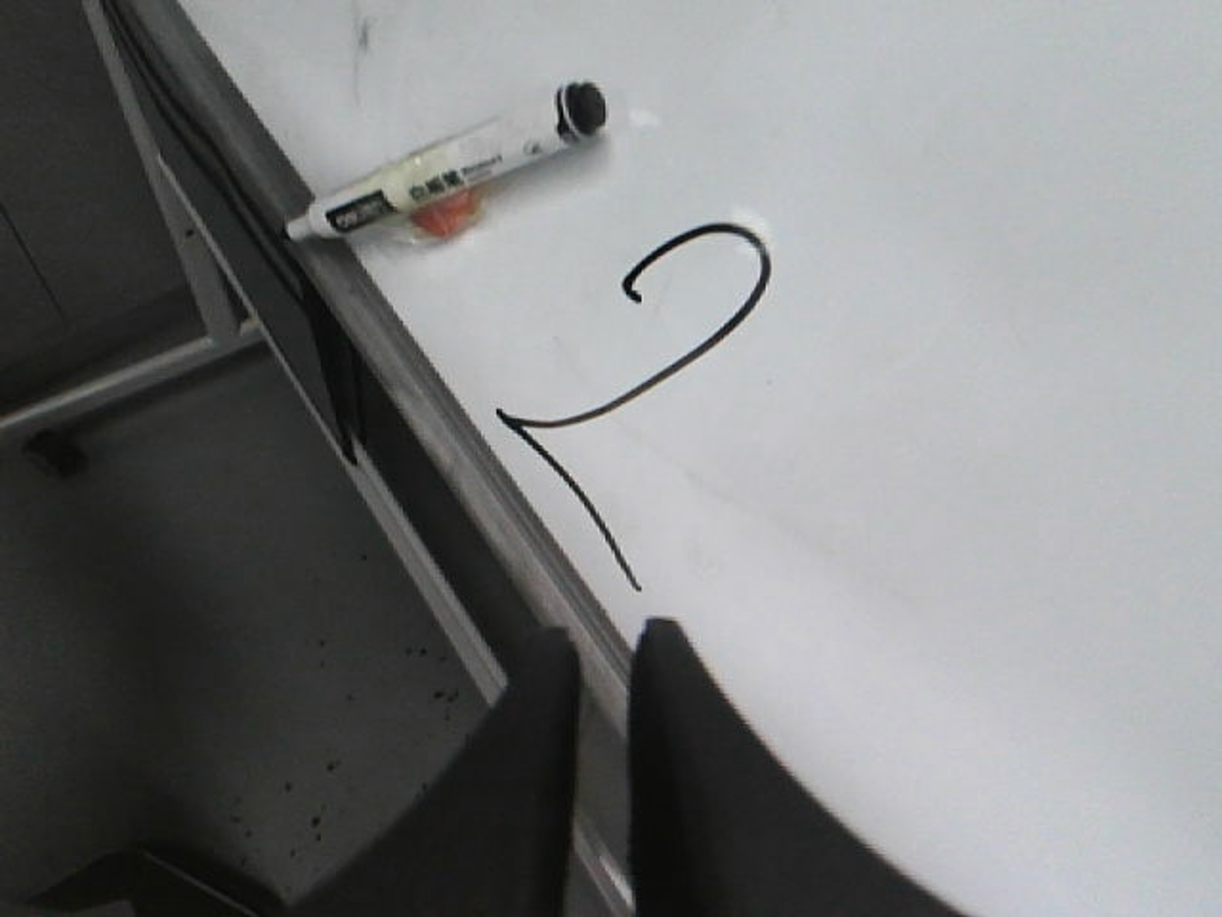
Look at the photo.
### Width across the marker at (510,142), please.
1.5 cm

